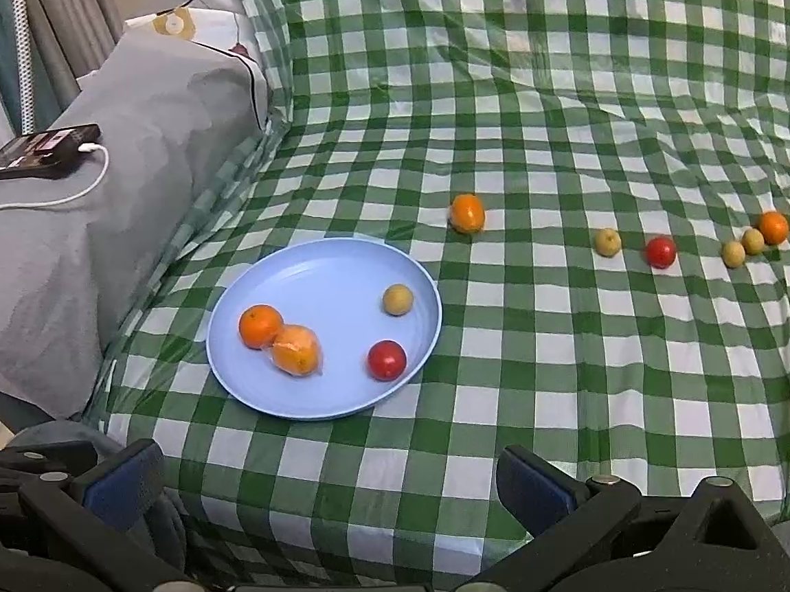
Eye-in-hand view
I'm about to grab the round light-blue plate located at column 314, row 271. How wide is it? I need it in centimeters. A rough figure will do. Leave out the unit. 20
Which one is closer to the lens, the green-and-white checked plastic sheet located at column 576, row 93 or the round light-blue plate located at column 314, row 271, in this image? round light-blue plate
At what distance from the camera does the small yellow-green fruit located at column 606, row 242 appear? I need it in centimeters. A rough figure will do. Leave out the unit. 44
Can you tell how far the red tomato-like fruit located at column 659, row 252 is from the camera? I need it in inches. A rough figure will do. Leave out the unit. 16
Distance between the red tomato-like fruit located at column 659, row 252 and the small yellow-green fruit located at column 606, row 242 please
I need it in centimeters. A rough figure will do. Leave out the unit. 5
